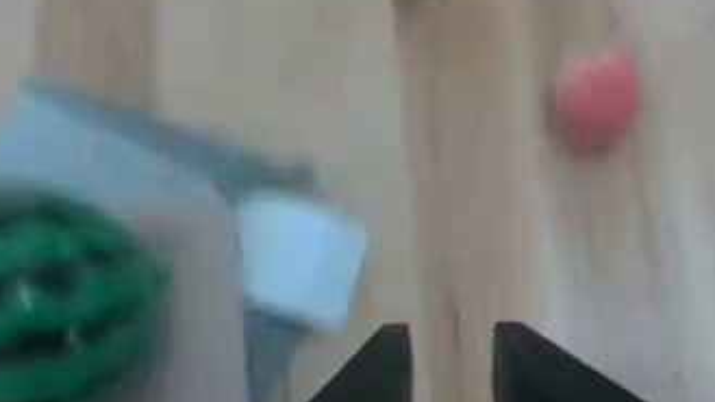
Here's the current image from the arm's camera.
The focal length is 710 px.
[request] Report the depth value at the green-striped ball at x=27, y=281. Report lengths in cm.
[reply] 15.3 cm
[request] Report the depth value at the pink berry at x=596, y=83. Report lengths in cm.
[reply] 22.0 cm
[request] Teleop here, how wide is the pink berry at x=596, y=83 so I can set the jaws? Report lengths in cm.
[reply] 2.7 cm
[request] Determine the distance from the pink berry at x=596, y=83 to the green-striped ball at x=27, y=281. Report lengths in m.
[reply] 0.169 m
